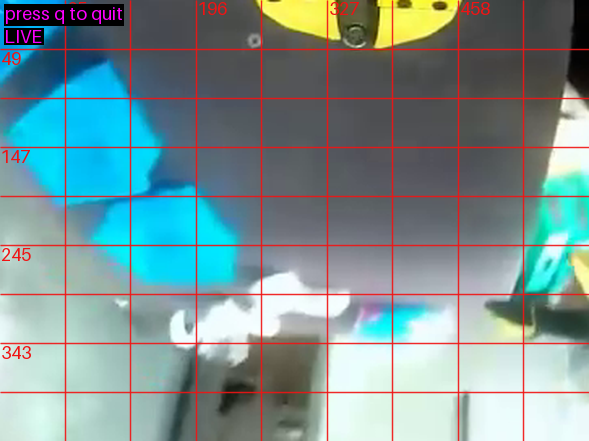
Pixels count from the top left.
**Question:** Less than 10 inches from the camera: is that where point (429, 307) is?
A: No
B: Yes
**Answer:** A

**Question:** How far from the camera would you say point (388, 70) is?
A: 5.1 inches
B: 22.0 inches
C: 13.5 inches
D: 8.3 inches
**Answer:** D

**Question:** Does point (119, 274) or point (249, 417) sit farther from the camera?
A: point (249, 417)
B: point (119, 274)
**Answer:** A

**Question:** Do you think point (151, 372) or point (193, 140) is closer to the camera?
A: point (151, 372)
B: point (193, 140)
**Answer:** B

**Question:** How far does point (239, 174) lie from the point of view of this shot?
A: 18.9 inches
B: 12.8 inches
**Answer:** B

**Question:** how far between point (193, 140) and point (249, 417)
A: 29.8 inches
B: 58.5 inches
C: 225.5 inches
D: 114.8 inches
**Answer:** B

